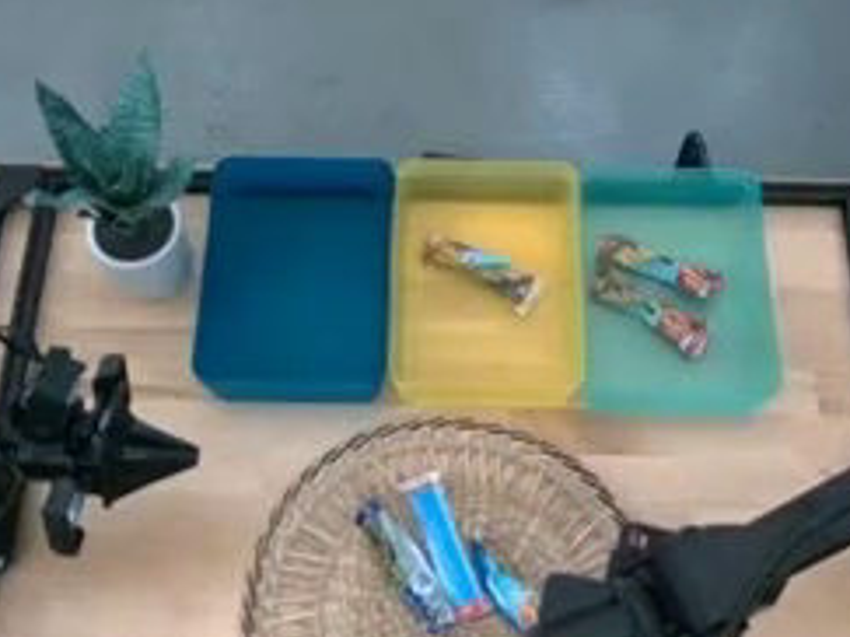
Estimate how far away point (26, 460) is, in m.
0.863
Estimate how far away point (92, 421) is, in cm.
89.1
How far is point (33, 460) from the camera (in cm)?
86.3
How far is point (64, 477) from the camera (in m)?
0.823
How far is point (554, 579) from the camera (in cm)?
89.6
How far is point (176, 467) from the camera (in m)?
0.884
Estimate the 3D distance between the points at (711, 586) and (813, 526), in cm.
7.7
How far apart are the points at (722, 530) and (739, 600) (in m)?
0.046
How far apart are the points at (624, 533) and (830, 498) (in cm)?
25.8
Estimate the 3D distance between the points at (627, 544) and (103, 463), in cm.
42.8
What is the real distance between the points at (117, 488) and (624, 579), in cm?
39.9
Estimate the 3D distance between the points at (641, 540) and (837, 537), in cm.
25.0
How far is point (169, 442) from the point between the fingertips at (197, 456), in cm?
2.5
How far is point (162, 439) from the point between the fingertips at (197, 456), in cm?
3.1
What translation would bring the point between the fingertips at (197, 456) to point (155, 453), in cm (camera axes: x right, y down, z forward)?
-3.0, -0.4, -1.4
